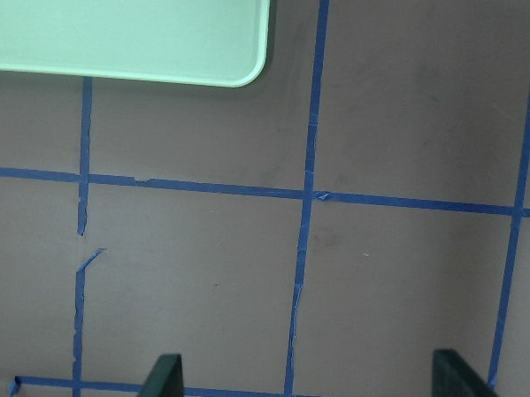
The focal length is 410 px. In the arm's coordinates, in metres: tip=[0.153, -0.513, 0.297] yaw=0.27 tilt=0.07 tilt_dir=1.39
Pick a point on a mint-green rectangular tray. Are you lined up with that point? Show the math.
Mint-green rectangular tray: at (190, 41)
Spot straight below the gripper: (280, 253)
Gap right in the picture ≈ -0.088 m
Gap up in the picture ≈ 0.227 m
Picture right, in the arm's axes = (cos(yaw), sin(yaw)) = (cos(0.27), sin(0.27)) = (0.964, 0.267)
Picture up, in the arm's axes = (-sin(yaw), cos(yaw)) = (-0.267, 0.964)
Move = gap right × picture right + gap up × picture up = -0.088 × (0.964, 0.267) + 0.227 × (-0.267, 0.964) = (-0.145, 0.195) m
Target = tip + move = (0.153, -0.513) + (-0.145, 0.195) = (0.008, -0.318) m
Length of the move = √((-0.145)² + 0.195²) = 0.243 m
Lined up (within 0.02 m)? 0.243 ≥ 0.02, so no
